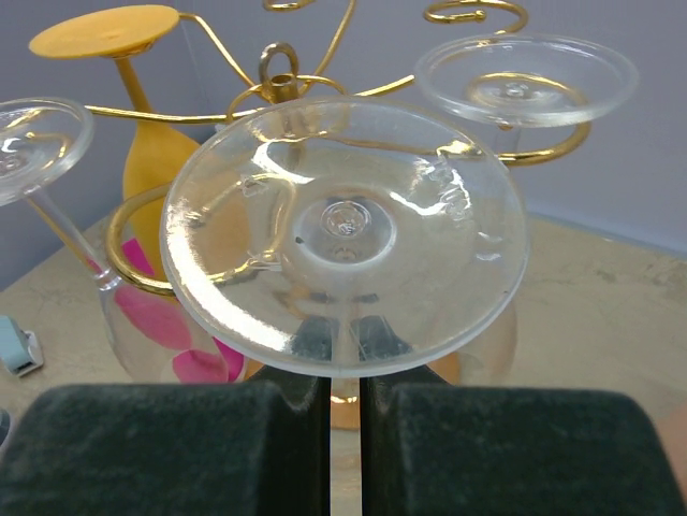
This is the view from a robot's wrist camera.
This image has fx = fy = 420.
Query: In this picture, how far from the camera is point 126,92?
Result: The camera is 67.3 cm from point 126,92.
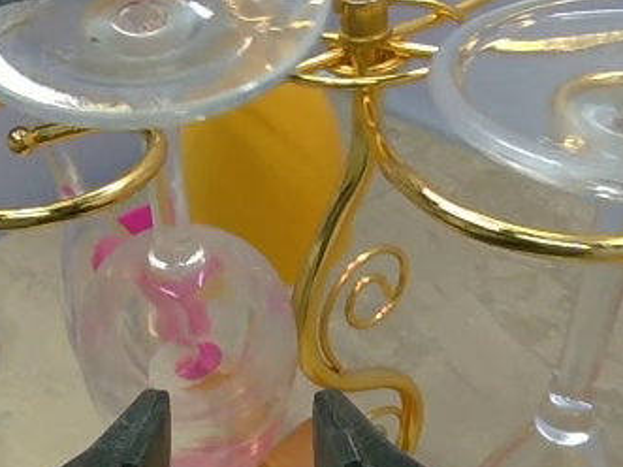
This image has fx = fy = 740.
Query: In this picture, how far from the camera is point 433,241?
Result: The camera is 64.7 cm from point 433,241.
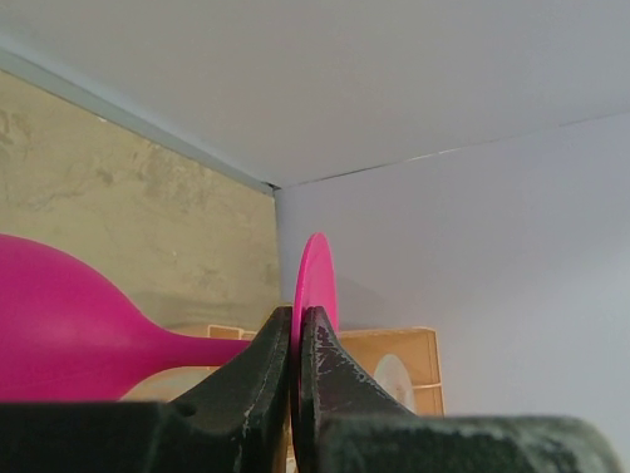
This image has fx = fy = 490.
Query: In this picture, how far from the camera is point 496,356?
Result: The camera is 78.2 cm from point 496,356.
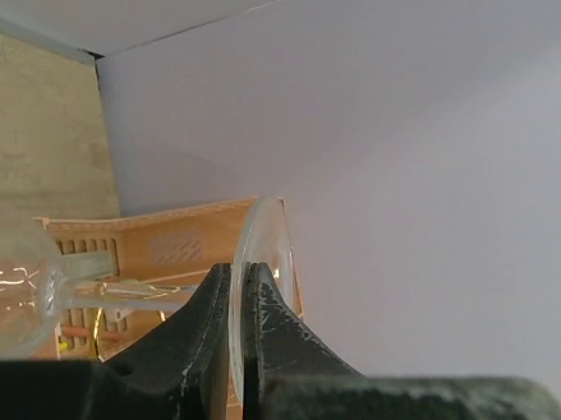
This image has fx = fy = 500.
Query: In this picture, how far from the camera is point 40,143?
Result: The camera is 64.2 cm from point 40,143.
